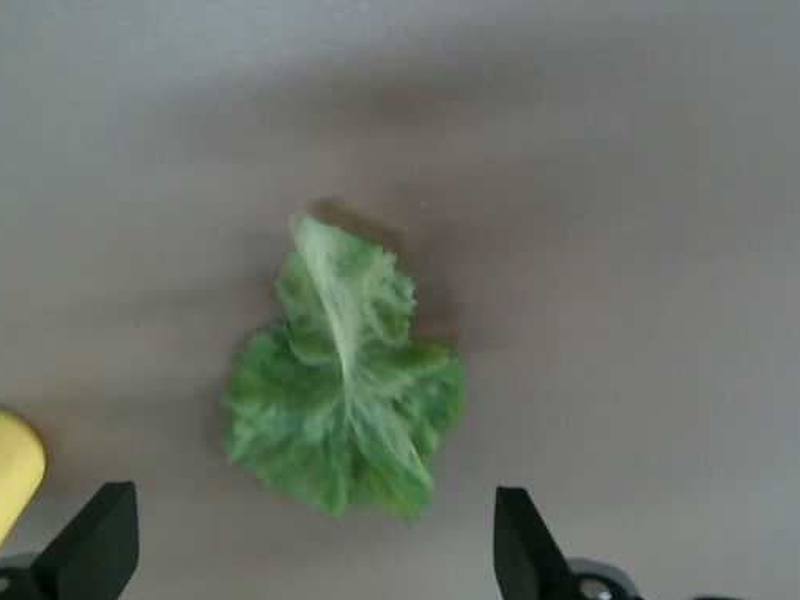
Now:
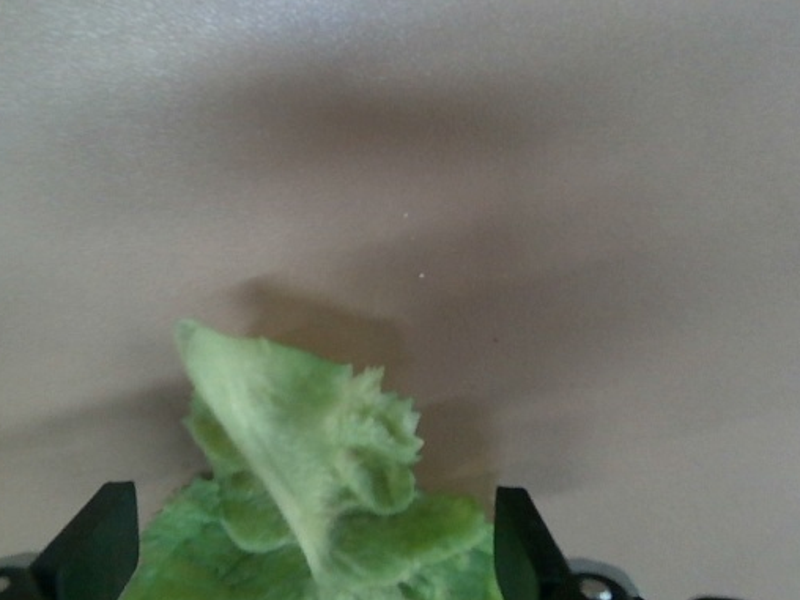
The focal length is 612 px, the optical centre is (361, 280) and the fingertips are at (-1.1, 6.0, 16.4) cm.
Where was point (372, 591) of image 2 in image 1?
[374, 400]
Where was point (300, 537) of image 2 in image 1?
[340, 352]
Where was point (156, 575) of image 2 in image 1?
[244, 380]
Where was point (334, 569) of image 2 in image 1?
[357, 377]
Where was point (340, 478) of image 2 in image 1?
[366, 319]
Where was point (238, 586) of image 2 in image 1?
[295, 389]
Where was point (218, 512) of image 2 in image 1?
[285, 343]
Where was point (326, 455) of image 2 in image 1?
[361, 302]
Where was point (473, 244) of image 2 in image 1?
[455, 187]
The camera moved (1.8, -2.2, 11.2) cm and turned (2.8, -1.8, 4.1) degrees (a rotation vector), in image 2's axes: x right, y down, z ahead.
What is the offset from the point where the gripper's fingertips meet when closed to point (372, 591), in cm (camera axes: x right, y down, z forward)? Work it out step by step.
In image 1: (374, 400)
Lens distortion: small
With the camera's turn undone = (374, 400) rotated by (-2.8, 1.8, -4.1) degrees = (403, 430)
Parallax in y = 430 − 591 = -161 px
Pixels from centre = 430 − 280 = 150 px
Depth = (focal length × move down − pixels from centre × move ahead) / parallax = (612 × (-2.2) − 150 × 11.2) / (-161) = (-1346.4 − 1680) / (-161) = -3026.4 / (-161) = 18.8 cm
Right of the camera ≈ 0.3 cm
Down from the camera ≈ 9.7 cm
From the fingertips = (right, down, depth) − fingertips = (0.3, 9.7, 18.8) − (-1.1, 6.0, 16.4) = (1.4, 3.7, 2.4) cm
If I closed now, would that point be between the fingertips? no
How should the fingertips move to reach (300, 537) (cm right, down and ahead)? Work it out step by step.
In image 1: (340, 352)
Lens distortion: small
With the camera's turn undone = (340, 352) rotated by (-2.8, 1.8, -4.1) degrees = (365, 383)
Parallax in y = 383 − 537 = -154 px
Pixels from centre = 383 − 280 = 103 px
Depth = (focal length × move down − pixels from centre × move ahead) / parallax = (612 × (-2.2) − 103 × 11.2) / (-154) = (-1346.4 − 1153.6) / (-154) = -2500 / (-154) = 16.2 cm
Right of the camera = (x − centre x) × depth / focal length = (300 − 361) × 16.2 / 612 = -1.6 cm
Down from the camera = (y − centre y) × depth / focal length = (537 − 280) × 16.2 / 612 = 6.8 cm
From the fingertips = (right, down, depth) − fingertips = (-1.6, 6.8, 16.2) − (-1.1, 6.0, 16.4) = (-0.5, 0.8, -0.2) cm
If I closed now, would that point be between the fingertips? yes
